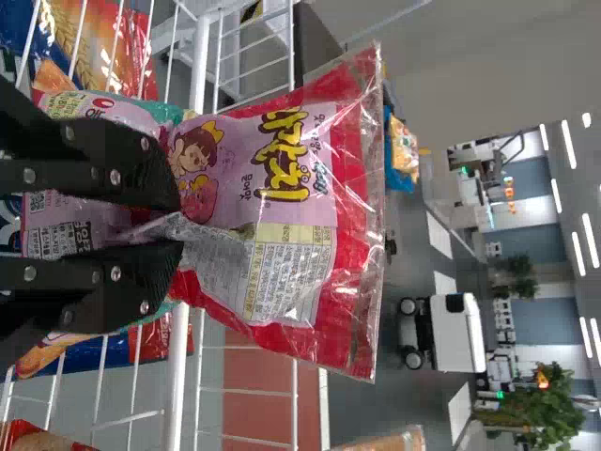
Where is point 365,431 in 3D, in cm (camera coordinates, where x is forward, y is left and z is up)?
(269.8, -44.8, -153.4)

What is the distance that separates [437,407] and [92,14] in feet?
16.003

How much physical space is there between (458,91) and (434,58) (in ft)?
0.642

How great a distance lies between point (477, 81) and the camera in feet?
4.753

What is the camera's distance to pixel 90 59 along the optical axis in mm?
259

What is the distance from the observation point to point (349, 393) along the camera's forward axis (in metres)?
2.587

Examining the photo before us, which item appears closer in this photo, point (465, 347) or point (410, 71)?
point (410, 71)

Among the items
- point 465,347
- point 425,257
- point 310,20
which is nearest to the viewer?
point 310,20

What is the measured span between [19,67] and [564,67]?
162.5 centimetres

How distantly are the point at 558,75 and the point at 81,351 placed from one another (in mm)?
1681

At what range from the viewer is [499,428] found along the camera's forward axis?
5.684 meters

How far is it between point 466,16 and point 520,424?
6356 millimetres

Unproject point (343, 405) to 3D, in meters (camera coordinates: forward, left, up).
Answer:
(2.484, -0.260, -1.231)

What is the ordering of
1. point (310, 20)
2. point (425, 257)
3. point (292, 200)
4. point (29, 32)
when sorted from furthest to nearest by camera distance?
point (425, 257)
point (310, 20)
point (29, 32)
point (292, 200)

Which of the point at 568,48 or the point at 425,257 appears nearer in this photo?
the point at 568,48

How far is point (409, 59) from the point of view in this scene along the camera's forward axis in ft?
4.677

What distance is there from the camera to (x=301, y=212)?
6.14 inches

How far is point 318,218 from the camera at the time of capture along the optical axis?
0.160m

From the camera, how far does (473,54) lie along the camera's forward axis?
4.428ft

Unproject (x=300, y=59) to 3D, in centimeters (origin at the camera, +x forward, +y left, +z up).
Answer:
(95.2, 1.0, 42.3)

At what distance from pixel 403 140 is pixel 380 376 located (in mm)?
2401

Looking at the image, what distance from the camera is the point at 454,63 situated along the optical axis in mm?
1395
